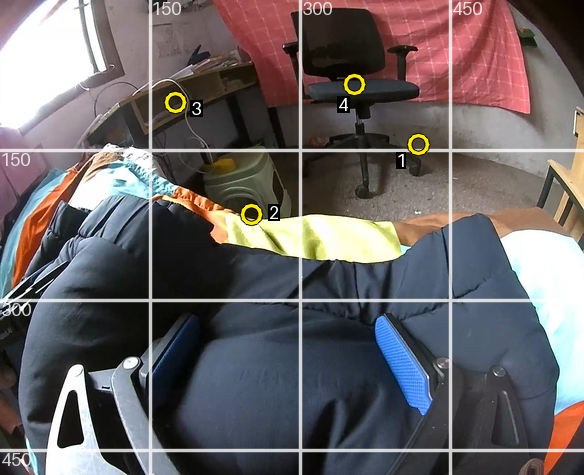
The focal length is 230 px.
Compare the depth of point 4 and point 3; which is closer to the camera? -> point 3
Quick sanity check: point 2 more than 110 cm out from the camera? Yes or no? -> no
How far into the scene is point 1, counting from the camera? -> approximately 118.8 cm
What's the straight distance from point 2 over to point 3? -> approximately 54.5 cm
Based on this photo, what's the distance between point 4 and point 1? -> approximately 71.6 cm
